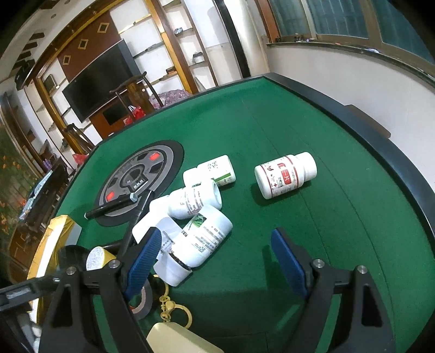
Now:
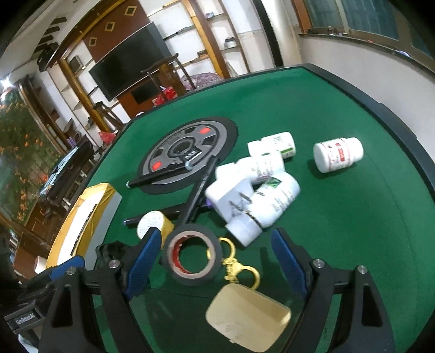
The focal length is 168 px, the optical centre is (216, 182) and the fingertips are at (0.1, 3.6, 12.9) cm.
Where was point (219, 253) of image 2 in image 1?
[149, 292]
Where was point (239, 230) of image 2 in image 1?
[163, 272]
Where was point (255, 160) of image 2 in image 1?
[185, 193]
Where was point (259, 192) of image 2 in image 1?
[183, 231]
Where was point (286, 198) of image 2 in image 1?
[212, 236]
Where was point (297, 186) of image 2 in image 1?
[226, 221]
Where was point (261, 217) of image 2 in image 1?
[184, 258]
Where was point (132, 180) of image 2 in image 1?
[88, 211]
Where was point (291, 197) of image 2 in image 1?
[218, 234]
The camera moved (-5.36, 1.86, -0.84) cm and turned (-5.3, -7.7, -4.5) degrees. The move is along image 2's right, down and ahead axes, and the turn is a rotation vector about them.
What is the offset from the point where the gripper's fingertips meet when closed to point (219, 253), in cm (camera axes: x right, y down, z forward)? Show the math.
Match in image 1: (149, 292)
Lens distortion: too large to triangulate
Depth by eye ≈ 14.4 cm
Right of the camera ≈ 0.3 cm
Down from the camera ≈ 6.4 cm
Offset = (right, down, depth) - fingertips = (0.3, 6.4, 14.4) - (0.1, 3.6, 12.9) = (0.2, 2.8, 1.5) cm
Would the fingertips close on that exact spot? no
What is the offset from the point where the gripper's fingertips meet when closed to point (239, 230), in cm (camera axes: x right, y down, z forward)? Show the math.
Match in image 1: (163, 272)
Lens distortion: too large to triangulate
Depth by eye ≈ 14.4 cm
Right of the camera ≈ 2.0 cm
Down from the camera ≈ 4.3 cm
Offset = (right, down, depth) - fingertips = (2.0, 4.3, 14.4) - (0.1, 3.6, 12.9) = (1.9, 0.7, 1.5) cm
Would the fingertips close on that exact spot? maybe
